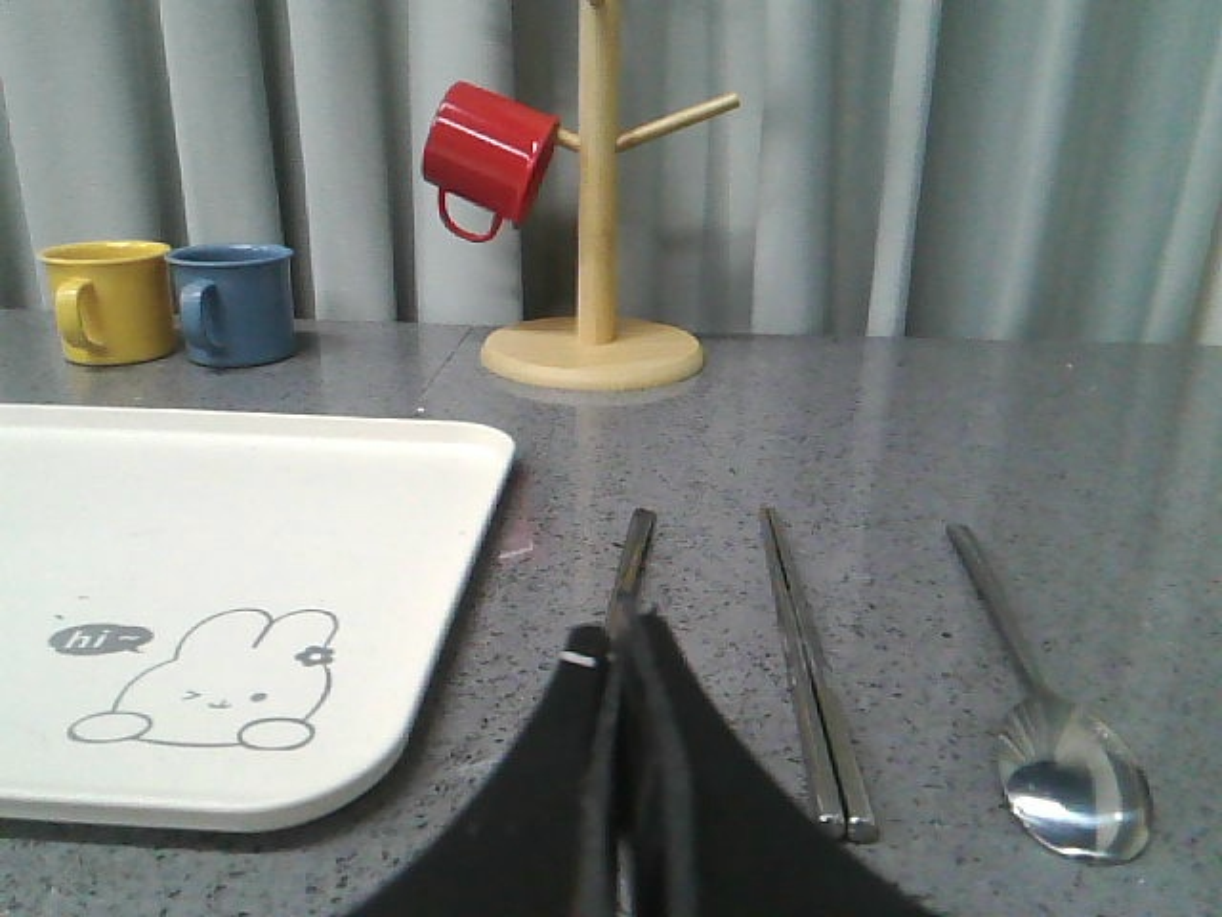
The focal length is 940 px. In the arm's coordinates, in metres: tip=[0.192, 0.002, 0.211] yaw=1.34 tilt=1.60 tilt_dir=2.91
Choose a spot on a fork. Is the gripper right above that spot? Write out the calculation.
Fork: at (634, 554)
Where the gripper would land: below the picture
Error right in the picture ~ 0.003 m
Error up in the picture ~ 0.231 m
Picture right, in the arm's axes = (cos(yaw), sin(yaw)) = (cos(1.34), sin(1.34)) = (0.229, 0.973)
Picture up, in the arm's axes = (-sin(yaw), cos(yaw)) = (-0.973, 0.229)
Move = error right * picture right + error up * picture up = 0.003 * (0.229, 0.973) + 0.231 * (-0.973, 0.229) = (-0.224, 0.056) m
Target = tip + move = (0.192, 0.002) + (-0.224, 0.056) = (-0.032, 0.058) m
Length of the move = sqrt((-0.224)**2 + 0.056**2) = 0.231 m
Lined up (within 0.02 m)? 0.231 >= 0.02, so no
